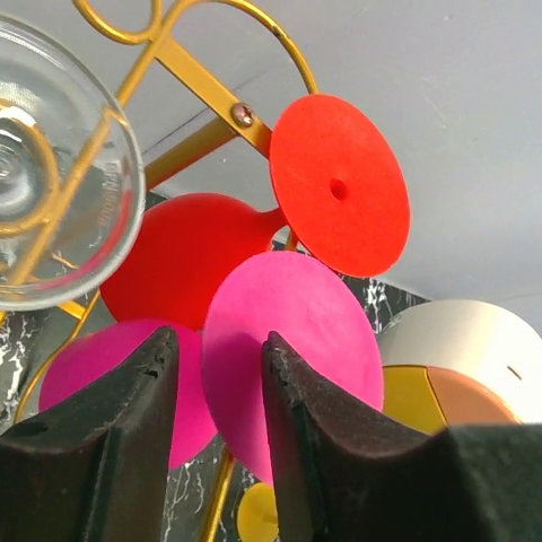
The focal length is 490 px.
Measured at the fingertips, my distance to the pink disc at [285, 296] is 25 millimeters.
